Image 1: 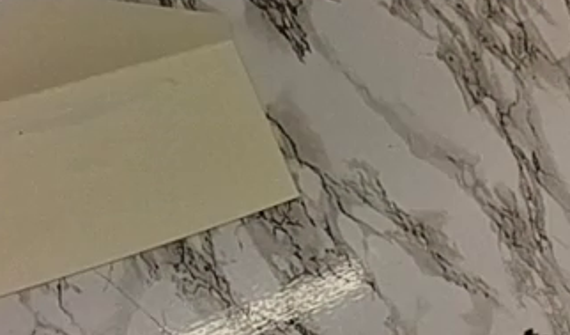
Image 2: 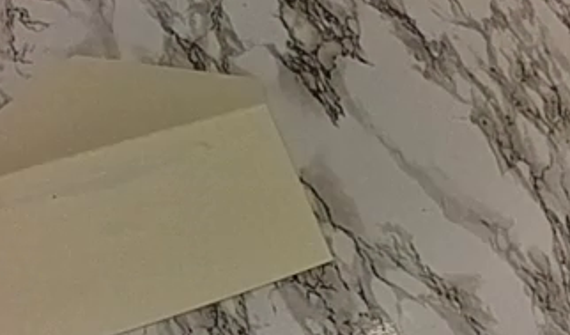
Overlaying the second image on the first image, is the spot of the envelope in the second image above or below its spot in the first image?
below
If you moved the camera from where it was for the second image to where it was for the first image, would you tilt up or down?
down
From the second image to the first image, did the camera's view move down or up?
down
